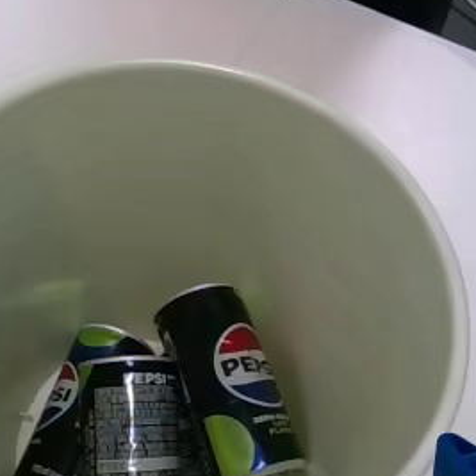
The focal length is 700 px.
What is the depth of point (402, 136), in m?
0.60
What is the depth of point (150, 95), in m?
0.30
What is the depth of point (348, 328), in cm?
32.7
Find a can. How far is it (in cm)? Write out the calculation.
Pixel: (246, 428)
Edge pixels: (189, 402), (271, 372)
Size in pixels = √((271 − 189)² + (402 − 372)²) = 87 px
Physical size ≈ 4.4 cm
Depth = focal length × physical size ÷ size in pixels = 700 × 4.4 ÷ 87 = 35.4 cm
